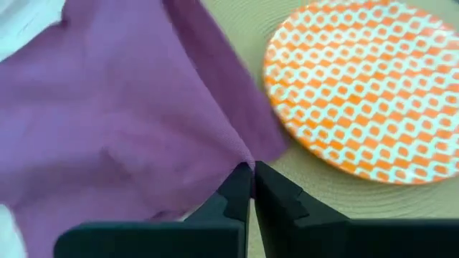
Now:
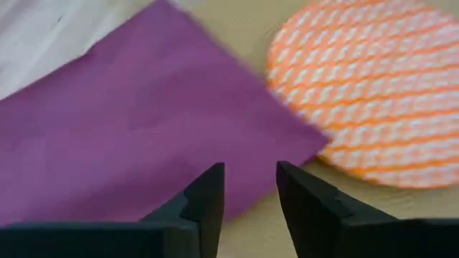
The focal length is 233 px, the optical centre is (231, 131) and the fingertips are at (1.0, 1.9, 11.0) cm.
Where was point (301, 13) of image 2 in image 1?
[299, 13]
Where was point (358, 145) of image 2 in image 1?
[348, 142]
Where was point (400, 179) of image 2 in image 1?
[386, 175]
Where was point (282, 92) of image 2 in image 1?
[277, 88]
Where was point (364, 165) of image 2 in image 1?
[353, 161]
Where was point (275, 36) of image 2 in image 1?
[273, 34]
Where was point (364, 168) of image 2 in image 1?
[353, 163]
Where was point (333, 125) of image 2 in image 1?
[325, 122]
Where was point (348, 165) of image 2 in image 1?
[339, 160]
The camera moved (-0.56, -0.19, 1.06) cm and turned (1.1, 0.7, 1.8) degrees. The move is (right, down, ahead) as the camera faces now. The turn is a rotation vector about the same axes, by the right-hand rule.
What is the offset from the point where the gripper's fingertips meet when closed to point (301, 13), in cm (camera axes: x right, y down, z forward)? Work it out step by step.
In image 1: (299, 13)
Lens distortion: small
With the camera's turn undone = (299, 13) rotated by (-1.1, -0.7, -1.8) degrees = (292, 17)
Disparity in x = 292 - 301 = -9 px, too small to triangulate
Depth by eye ≈ 24.8 cm
Right of the camera = (x - centre x) · depth / focal length = (301 - 231) · 24.8 / 233 = 7.5 cm
Down from the camera = (y - centre y) · depth / focal length = (13 - 131) · 24.8 / 233 = -12.6 cm
Offset = (right, down, depth) - fingertips = (7.5, -12.6, 24.8) - (1.0, 1.9, 11.0) = (6.5, -14.5, 13.8) cm
Is that point where the fingertips would close? no
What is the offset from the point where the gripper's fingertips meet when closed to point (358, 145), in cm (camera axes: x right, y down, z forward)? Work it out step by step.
In image 1: (348, 142)
Lens distortion: small
With the camera's turn undone = (348, 142) rotated by (-1.1, -0.7, -1.8) degrees = (345, 143)
Disparity in x = 345 - 358 = -13 px
Pixels from centre = 345 - 231 = 114 px
Depth = (focal length · move right - pixels from centre · move ahead) / disparity = (233 · (-0.56) - 114 · 1.06) / (-13) = (-130.48 - 120.84) / (-13) = -251.32 / (-13) = 19.3 cm
Right of the camera = (x - centre x) · depth / focal length = (358 - 231) · 19.3 / 233 = 10.5 cm
Down from the camera = (y - centre y) · depth / focal length = (145 - 131) · 19.3 / 233 = 1.2 cm
Offset = (right, down, depth) - fingertips = (10.5, 1.2, 19.3) - (1.0, 1.9, 11.0) = (9.5, -0.7, 8.3) cm
Is that point where the fingertips would close? no
